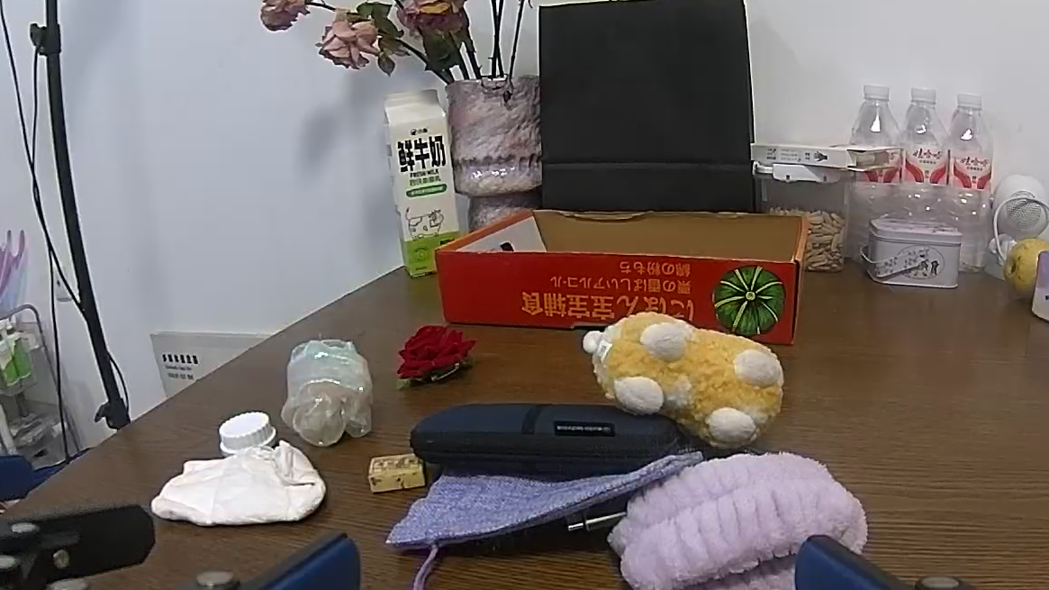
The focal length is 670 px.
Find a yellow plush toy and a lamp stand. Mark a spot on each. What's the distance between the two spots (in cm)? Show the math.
Yellow plush toy: at (720, 384), depth: about 34.0 cm
Lamp stand: at (55, 54), depth: about 62.9 cm
Difference across the image: about 92.1 cm
Depth difference = 62.9 - 34.0 = 28.9 cm
Distance = sqrt(difference across the image^2 + depth difference^2) = sqrt(92.1^2 + 28.9^2) = 96.5 cm
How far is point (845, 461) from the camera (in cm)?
36.3
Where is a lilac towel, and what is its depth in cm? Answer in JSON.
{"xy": [710, 539], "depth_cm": 24.3}
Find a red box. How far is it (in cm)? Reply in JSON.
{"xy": [556, 270], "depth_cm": 57.3}
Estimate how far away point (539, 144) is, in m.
0.80
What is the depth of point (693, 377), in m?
0.34
